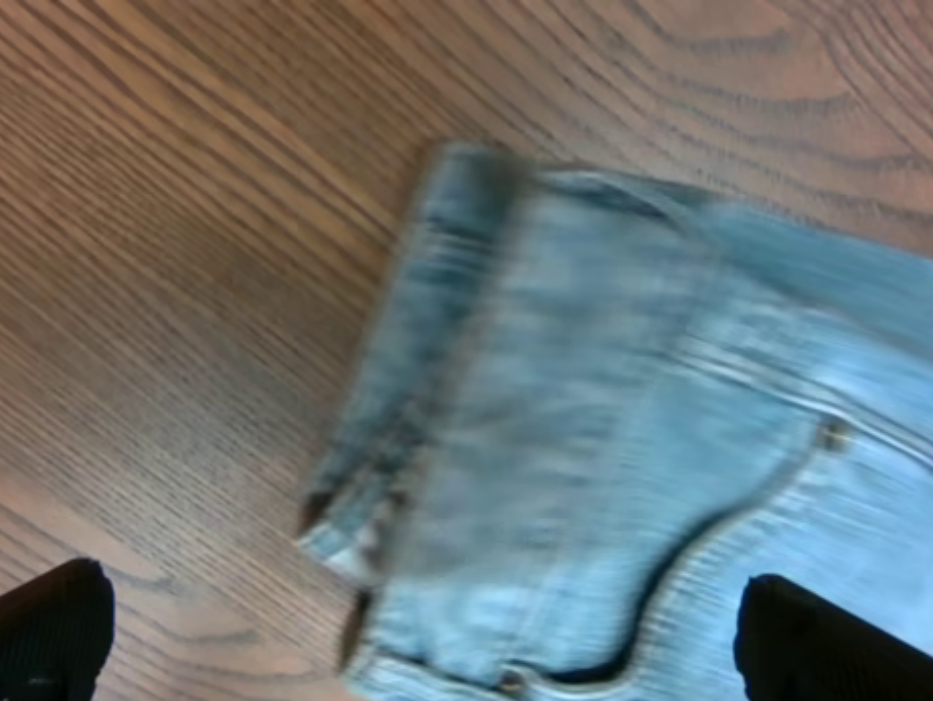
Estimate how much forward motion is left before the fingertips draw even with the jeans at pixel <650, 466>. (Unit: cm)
The jeans at pixel <650, 466>: 12.8 centimetres.

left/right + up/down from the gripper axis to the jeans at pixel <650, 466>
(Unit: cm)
To center the jeans at pixel <650, 466> on the tool axis, the gripper moves 8.1 centimetres to the right and 6.6 centimetres down.

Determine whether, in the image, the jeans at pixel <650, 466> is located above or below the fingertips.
In the image, the jeans at pixel <650, 466> is above the fingertips.

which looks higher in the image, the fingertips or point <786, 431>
Point <786, 431> is higher in the image.

